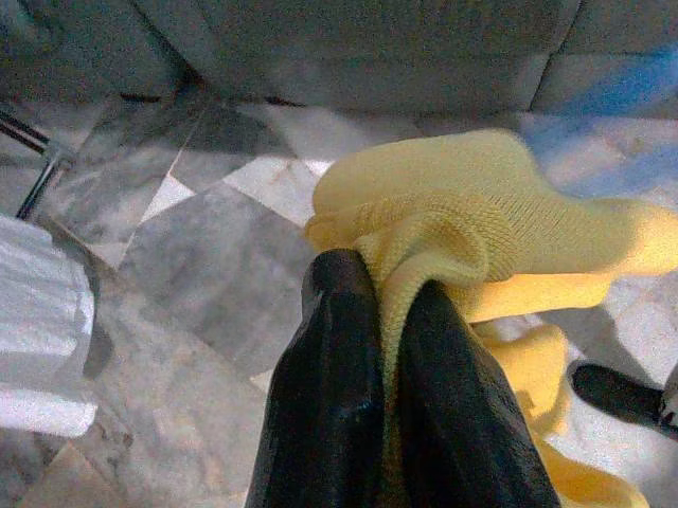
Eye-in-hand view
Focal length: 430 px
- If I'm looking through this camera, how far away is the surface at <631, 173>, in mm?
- Roughly 777 millimeters.
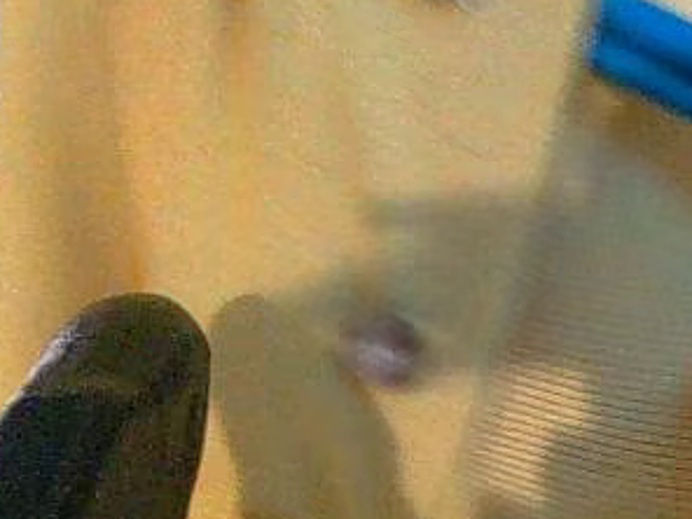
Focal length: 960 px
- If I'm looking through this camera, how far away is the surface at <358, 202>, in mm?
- Roughly 109 millimeters.
